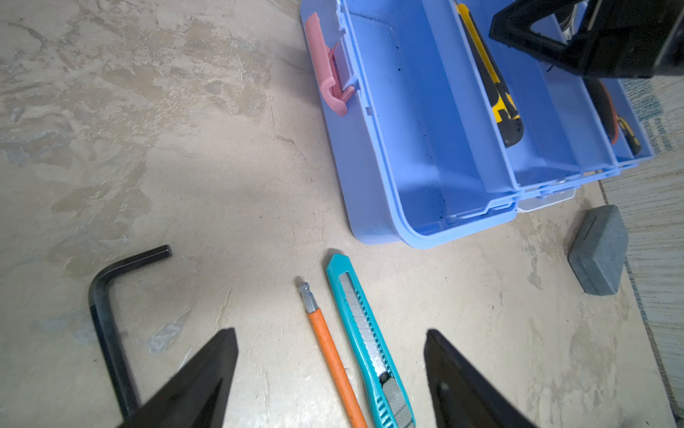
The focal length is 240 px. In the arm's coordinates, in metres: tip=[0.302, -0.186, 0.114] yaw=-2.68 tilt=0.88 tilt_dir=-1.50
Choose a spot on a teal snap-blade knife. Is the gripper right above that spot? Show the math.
Teal snap-blade knife: at (385, 393)
Going straight down, the gripper lands at: (271, 321)
Error right in the picture ≈ 0.090 m
Error up in the picture ≈ -0.053 m
Picture right, in the arm's axes = (cos(yaw), sin(yaw)) = (cos(-2.68), sin(-2.68)) = (-0.895, -0.445)
Picture up, in the arm's axes = (-sin(yaw), cos(yaw)) = (0.445, -0.895)
Move = error right × picture right + error up × picture up = 0.090 × (-0.895, -0.445) + (-0.053) × (0.445, -0.895) = (-0.104, 0.007) m
Goal = tip + move = (0.302, -0.186) + (-0.104, 0.007) = (0.198, -0.179) m
Distance to move = √((-0.104)² + 0.007²) = 0.104 m
Lined up (within 0.02 m)? 0.104 ≥ 0.02, so no
